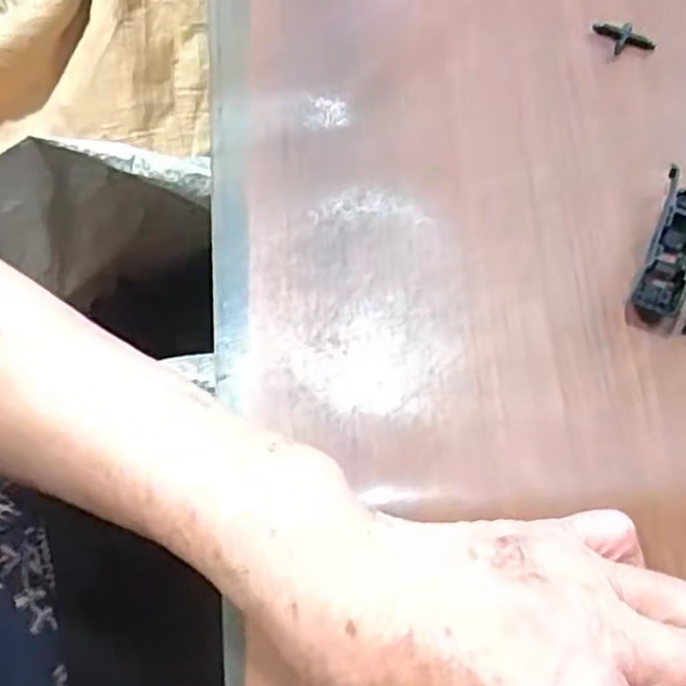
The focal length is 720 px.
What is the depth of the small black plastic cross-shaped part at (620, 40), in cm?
33.3
